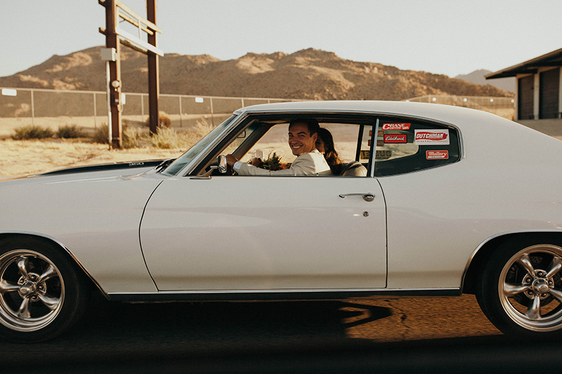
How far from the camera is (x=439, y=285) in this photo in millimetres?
3341

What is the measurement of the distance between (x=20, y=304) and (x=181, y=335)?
3.50 feet

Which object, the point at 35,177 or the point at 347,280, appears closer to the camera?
the point at 347,280

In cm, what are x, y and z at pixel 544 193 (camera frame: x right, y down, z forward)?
(161, 4, 327)

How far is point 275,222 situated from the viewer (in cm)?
323

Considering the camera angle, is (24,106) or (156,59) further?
(24,106)

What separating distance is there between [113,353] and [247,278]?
3.00 feet

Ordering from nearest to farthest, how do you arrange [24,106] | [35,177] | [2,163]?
[35,177] → [2,163] → [24,106]

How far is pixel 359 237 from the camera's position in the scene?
323cm

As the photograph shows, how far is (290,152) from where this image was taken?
4.57m

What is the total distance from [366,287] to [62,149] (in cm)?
1823

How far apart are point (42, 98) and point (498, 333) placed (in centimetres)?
6538

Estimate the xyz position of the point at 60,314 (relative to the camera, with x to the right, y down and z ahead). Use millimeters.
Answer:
(-1372, 790, 3379)

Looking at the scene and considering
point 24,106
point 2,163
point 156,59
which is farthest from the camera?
point 24,106

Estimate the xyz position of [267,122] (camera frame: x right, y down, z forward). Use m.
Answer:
(-0.10, -0.47, 3.94)

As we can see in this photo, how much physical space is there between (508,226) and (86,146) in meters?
19.6

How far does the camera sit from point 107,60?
1753cm

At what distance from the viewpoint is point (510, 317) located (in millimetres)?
3351

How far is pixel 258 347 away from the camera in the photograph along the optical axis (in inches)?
131

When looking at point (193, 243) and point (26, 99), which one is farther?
point (26, 99)

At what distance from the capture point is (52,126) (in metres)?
37.5

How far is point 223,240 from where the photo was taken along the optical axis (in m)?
3.24

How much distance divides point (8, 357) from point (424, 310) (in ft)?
9.28
